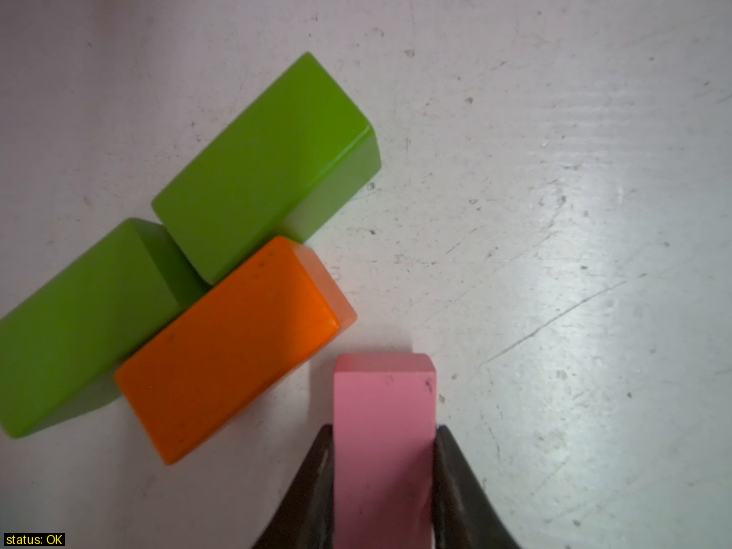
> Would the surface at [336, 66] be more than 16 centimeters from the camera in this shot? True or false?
False.
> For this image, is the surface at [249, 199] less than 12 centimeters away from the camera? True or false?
True.
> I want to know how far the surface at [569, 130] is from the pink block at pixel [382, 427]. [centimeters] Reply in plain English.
Around 10.9 centimeters, point to point.
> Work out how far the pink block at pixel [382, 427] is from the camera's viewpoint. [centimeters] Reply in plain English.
Close to 8.4 centimeters.
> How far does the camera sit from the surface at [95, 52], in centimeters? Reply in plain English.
The depth is 12.6 centimeters.
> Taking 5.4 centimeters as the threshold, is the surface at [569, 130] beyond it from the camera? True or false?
True.
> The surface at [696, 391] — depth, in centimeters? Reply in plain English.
9.3 centimeters, roughly.
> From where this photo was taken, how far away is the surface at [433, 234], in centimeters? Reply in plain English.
About 10.6 centimeters.
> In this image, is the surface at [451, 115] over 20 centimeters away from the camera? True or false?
False.
